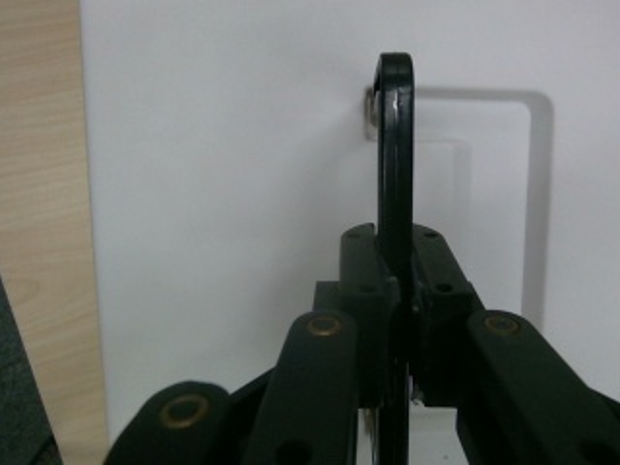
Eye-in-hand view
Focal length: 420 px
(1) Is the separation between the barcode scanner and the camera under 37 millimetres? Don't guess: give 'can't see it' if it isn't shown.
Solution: can't see it
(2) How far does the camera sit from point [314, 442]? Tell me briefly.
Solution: From the viewpoint of this photo, point [314, 442] is 50 millimetres away.
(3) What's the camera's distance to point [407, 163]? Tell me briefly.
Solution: The depth of point [407, 163] is 87 millimetres.
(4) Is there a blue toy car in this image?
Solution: No
